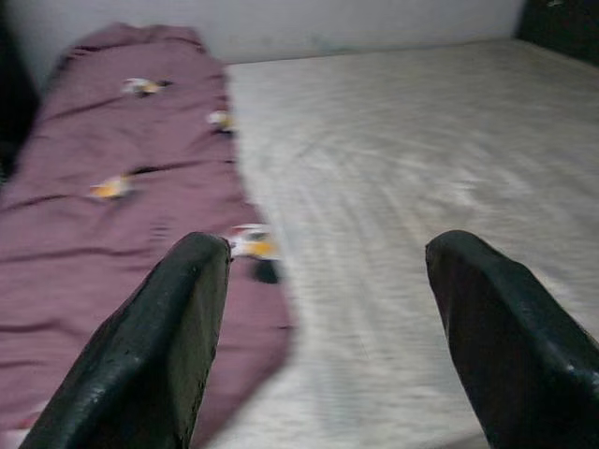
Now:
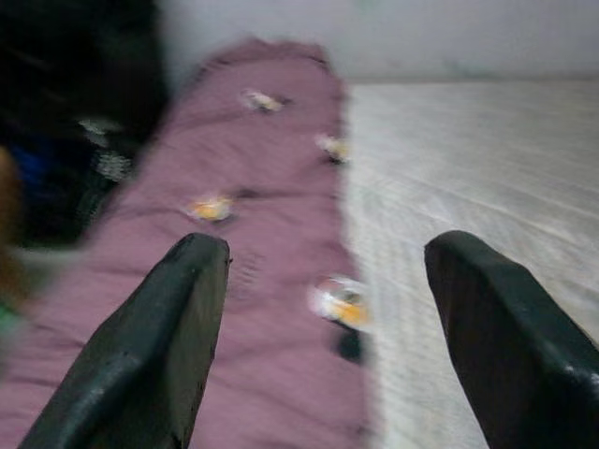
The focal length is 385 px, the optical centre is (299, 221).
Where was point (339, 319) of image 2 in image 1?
[251, 254]
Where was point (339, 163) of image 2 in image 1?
[228, 133]
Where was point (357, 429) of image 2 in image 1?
[282, 327]
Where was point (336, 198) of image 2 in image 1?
[232, 162]
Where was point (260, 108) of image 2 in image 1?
[140, 91]
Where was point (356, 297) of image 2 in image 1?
[263, 236]
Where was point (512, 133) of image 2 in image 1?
[371, 94]
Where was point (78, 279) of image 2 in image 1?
out of view
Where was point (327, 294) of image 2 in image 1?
[238, 238]
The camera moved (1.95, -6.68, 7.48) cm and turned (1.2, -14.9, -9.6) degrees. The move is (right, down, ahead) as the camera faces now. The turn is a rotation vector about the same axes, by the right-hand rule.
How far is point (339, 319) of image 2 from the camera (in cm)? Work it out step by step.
Same point in image 1: (251, 254)
Lens distortion: small
With the camera's turn undone = (251, 254) rotated by (-1.2, 14.9, 9.6) degrees = (346, 262)
Shift in y = 262 - 319 = -57 px
Pixels from centre = 262 - 221 = 41 px
Depth = (focal length * move down - pixels from centre * move ahead) / shift = (385 * (-6.68) - 41 * 7.48) / (-57) = (-2571.8 - 306.68) / (-57) = -2878.48 / (-57) = 50.5 cm
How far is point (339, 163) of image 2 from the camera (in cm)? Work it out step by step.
Same point in image 1: (228, 133)
Lens distortion: small
With the camera's turn undone = (228, 133) rotated by (-1.2, 14.9, 9.6) degrees = (343, 140)
Shift in y = 140 - 163 = -23 px
Pixels from centre = 140 - 221 = -81 px
Depth = (focal length * move down - pixels from centre * move ahead) / shift = (385 * (-6.68) - (-81) * 7.48) / (-23) = (-2571.8 - (-605.88)) / (-23) = -1965.92 / (-23) = 85.5 cm
